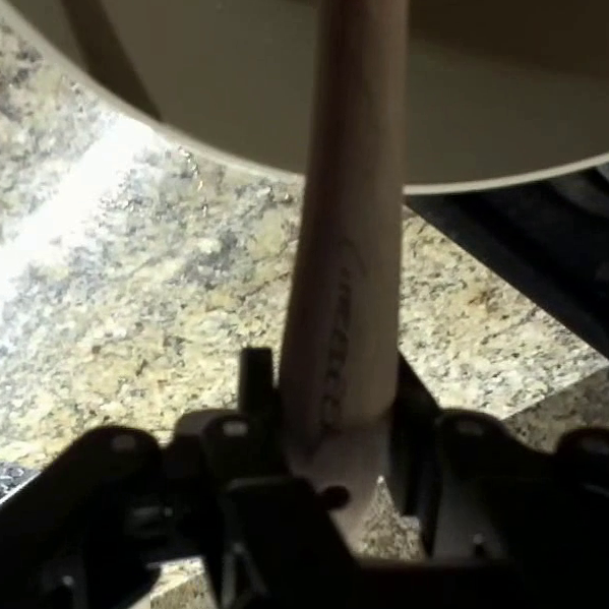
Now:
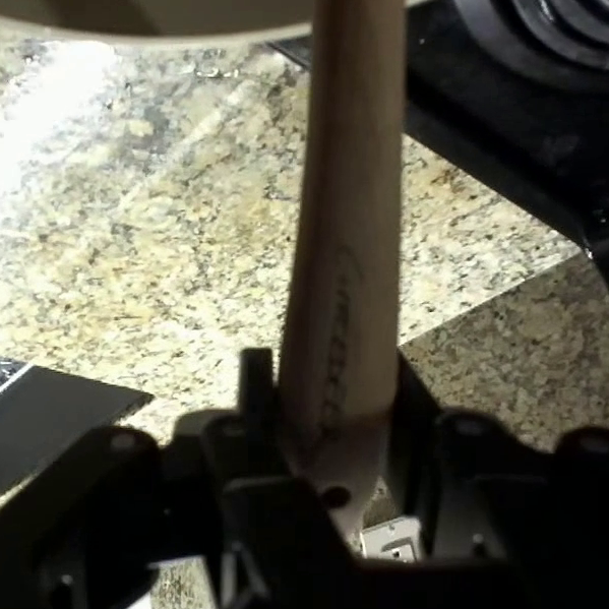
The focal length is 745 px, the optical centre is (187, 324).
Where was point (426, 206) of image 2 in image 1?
[461, 325]
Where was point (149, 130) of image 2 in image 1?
[217, 248]
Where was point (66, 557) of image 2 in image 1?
on the gripper
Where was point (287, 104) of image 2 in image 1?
hidden
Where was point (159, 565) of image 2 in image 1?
on the gripper
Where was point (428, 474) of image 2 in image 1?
on the gripper
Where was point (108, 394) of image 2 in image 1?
hidden
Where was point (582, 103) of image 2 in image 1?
out of view
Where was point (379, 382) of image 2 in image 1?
on the gripper
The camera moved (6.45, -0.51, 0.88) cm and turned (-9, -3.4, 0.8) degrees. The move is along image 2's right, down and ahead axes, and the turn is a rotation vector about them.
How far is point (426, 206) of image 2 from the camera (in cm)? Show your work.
Same point in image 1: (461, 325)
Lens distortion: small
Without the rotation = (461, 325) rotated by (9, 3.4, -0.8) degrees = (516, 201)
Shift in x = 516 − 426 = 90 px
Pixels from centre = 516 − 187 = 329 px
Depth = (focal length × move right − pixels from centre × move ahead) / shift = (745 × 6.45 − 329 × 0.88) / 90 = (4805.25 − 289.52) / 90 = 4515.73 / 90 = 50.2 cm
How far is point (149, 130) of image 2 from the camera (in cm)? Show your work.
Same point in image 1: (217, 248)
Lens distortion: small
Without the rotation = (217, 248) rotated by (9, 3.4, -0.8) degrees = (261, 125)
Shift in x = 261 − 149 = 112 px
Pixels from centre = 261 − 187 = 74 px
Depth = (focal length × move right − pixels from centre × move ahead) / shift = (745 × 6.45 − 74 × 0.88) / 112 = (4805.25 − 65.12) / 112 = 4740.13 / 112 = 42.3 cm
